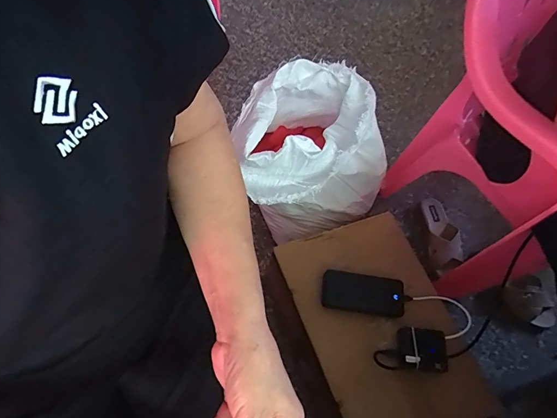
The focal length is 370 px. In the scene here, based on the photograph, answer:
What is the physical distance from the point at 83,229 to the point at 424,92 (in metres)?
1.330

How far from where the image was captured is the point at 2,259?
192 millimetres

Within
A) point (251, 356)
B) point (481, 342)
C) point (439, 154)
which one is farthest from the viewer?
point (481, 342)

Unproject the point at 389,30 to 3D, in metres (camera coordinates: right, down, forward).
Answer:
(0.408, -0.661, 1.407)

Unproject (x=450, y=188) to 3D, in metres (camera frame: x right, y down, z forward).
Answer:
(0.512, -0.059, 1.133)

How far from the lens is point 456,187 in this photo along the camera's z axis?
112.9 centimetres

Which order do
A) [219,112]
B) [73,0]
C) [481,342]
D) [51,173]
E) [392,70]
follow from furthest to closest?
1. [392,70]
2. [481,342]
3. [219,112]
4. [51,173]
5. [73,0]

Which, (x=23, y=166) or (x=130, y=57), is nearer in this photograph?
(x=23, y=166)

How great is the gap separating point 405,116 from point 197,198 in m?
1.017

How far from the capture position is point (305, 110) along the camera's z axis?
34.23 inches

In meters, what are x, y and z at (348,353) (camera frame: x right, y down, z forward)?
(0.129, 0.270, 0.687)

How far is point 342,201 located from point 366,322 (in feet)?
0.944

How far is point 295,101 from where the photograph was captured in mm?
850

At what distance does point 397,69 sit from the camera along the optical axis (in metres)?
1.356

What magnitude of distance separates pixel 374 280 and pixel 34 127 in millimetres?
678

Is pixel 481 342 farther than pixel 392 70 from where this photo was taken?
No

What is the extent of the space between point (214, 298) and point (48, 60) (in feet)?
0.719

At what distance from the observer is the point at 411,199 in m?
1.059

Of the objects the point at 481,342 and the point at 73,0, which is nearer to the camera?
the point at 73,0

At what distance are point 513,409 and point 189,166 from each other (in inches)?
35.92

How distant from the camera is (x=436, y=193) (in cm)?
110.7

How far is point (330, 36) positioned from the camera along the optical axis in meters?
1.329

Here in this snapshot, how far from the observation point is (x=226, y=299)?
11.97 inches
